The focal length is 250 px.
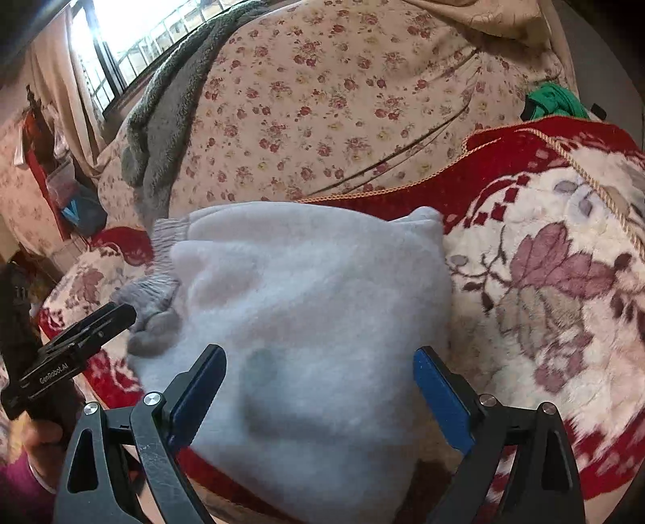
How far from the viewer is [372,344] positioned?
4.97 inches

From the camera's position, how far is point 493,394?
6.28 inches

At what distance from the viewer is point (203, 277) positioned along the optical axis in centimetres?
17.6

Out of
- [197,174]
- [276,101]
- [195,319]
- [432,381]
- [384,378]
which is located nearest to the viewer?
[432,381]

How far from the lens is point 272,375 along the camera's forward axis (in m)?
0.124

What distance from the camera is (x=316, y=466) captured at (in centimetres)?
9.0

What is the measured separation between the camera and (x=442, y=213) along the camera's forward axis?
357 millimetres

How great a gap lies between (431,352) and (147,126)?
2.848 feet

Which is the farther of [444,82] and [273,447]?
[444,82]

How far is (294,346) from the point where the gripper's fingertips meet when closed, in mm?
15

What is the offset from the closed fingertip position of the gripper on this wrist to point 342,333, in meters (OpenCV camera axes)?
(0.012, -0.006, 0.003)

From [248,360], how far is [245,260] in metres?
0.078

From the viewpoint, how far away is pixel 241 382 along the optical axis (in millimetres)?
123

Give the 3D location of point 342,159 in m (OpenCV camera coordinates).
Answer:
(0.047, -0.229, 0.440)

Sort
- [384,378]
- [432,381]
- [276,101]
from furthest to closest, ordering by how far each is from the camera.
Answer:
[276,101], [384,378], [432,381]

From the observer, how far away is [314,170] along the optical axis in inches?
18.26

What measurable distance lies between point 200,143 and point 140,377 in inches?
23.77

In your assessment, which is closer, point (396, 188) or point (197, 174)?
point (396, 188)

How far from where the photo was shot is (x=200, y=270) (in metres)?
0.181

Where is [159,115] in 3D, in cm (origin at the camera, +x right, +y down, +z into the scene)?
(-45.8, -46.8, 48.8)

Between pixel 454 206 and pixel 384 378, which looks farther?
pixel 454 206

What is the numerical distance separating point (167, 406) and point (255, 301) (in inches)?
3.78

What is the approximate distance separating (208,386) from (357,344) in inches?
3.06

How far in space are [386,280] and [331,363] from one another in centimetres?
5.8

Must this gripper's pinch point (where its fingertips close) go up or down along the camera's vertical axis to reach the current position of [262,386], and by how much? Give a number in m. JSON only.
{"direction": "down", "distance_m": 0.021}

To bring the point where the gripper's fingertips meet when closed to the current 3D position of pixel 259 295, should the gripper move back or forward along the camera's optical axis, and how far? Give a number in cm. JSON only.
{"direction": "forward", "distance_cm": 3.0}

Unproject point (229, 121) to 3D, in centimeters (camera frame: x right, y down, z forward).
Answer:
(-21.4, -37.2, 48.1)
